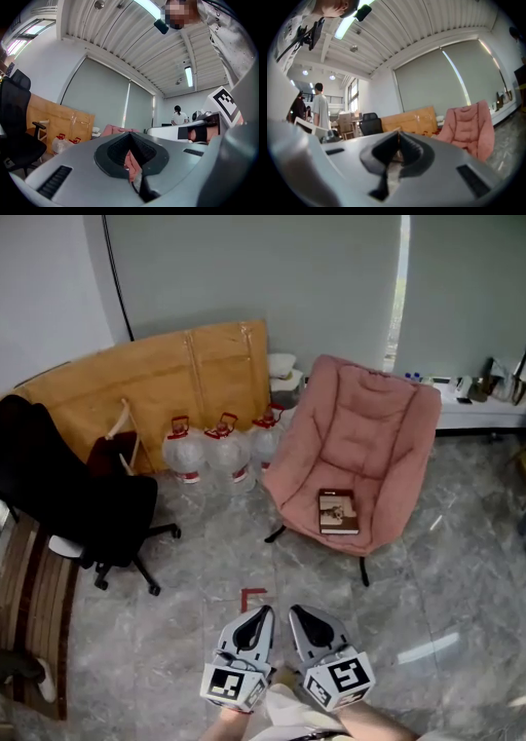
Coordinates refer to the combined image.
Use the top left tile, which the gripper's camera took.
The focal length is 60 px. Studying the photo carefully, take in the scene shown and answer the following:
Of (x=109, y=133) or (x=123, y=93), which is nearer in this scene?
(x=109, y=133)

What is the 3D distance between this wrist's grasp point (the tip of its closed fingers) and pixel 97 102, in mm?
1550

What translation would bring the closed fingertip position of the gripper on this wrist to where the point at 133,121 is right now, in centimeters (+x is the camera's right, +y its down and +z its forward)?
(14.6, 58.8, 192.9)

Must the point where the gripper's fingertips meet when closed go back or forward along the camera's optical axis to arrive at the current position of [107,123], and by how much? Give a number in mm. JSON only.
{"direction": "forward", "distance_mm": 1397}

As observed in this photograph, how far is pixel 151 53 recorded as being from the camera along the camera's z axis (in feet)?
4.753

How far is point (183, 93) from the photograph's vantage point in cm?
270.9

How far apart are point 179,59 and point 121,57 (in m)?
1.860

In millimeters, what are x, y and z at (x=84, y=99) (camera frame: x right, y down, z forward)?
(-1039, -75, 1262)

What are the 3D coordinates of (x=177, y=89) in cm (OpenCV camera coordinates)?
(266.9, -71.6, 284.2)

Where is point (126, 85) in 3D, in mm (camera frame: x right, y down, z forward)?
(-99, -619, 2127)

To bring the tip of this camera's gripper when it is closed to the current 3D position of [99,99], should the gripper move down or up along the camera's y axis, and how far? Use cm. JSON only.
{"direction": "up", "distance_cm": 14.6}

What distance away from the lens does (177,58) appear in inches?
52.34

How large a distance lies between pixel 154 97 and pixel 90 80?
9.927 feet

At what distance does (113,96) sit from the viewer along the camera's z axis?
175.4cm

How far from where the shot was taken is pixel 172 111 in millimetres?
2948

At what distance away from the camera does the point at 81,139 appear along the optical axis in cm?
86.0

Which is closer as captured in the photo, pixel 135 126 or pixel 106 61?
pixel 106 61

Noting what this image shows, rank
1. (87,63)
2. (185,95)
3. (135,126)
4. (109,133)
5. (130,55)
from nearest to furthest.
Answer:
(109,133) < (87,63) < (130,55) < (135,126) < (185,95)

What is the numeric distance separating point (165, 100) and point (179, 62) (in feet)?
8.179

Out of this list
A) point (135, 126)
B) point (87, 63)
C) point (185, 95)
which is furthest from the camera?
point (185, 95)

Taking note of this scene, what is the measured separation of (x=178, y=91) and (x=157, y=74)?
1865 millimetres

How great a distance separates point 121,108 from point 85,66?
5.419 ft

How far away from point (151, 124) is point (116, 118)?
184.1 centimetres

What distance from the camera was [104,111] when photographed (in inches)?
59.18

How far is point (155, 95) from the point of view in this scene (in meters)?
3.201

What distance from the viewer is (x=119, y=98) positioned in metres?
1.857

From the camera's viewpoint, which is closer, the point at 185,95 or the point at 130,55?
the point at 130,55
